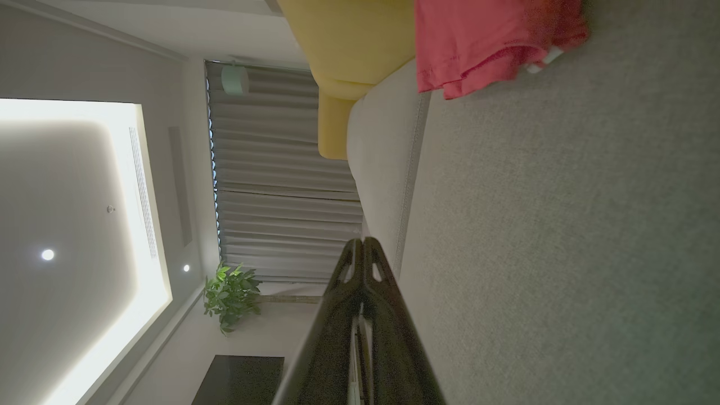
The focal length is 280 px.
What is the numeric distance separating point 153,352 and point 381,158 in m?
3.35

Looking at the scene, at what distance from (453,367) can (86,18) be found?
9.366 feet

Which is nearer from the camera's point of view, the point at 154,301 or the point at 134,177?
the point at 134,177

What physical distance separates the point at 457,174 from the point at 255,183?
3781 mm

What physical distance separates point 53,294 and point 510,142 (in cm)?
305.3

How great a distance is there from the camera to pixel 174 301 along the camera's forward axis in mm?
3393

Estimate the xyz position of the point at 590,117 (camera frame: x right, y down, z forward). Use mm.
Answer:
(108, -51, 127)

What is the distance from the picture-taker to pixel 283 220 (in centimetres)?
389.6

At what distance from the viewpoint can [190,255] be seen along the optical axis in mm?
3721

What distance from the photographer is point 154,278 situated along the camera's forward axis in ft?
10.21

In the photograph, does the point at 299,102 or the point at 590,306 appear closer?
the point at 590,306

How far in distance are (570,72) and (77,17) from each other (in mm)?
2780

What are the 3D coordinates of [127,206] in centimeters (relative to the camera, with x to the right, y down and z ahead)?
(-230.8, -18.0, 268.7)

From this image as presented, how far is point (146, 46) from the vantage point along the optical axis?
2400 millimetres

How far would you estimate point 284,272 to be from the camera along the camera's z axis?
4.18 metres

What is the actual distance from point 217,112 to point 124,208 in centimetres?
151.8

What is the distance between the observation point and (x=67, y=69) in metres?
1.80

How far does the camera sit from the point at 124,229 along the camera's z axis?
2.65 meters

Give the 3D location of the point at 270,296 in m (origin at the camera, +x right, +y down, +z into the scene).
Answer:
(-1.173, 0.928, 3.593)

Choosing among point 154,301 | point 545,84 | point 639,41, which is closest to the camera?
point 639,41

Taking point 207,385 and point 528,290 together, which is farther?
point 207,385

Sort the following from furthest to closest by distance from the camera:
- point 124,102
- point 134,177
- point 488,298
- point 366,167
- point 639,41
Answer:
point 134,177 → point 124,102 → point 366,167 → point 488,298 → point 639,41

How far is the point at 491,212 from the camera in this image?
0.20m
